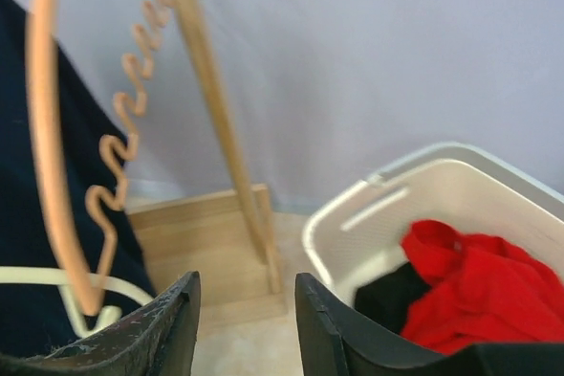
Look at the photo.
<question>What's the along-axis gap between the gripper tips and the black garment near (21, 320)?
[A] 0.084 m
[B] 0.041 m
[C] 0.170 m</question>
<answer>B</answer>
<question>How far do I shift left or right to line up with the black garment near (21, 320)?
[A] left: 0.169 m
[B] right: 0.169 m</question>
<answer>A</answer>
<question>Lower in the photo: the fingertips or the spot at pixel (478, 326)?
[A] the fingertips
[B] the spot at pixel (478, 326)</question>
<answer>B</answer>
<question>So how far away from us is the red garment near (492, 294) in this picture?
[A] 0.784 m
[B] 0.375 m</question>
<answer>B</answer>
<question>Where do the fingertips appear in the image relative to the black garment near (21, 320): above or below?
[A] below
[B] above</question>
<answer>B</answer>
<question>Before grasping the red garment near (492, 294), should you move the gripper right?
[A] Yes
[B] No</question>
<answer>A</answer>
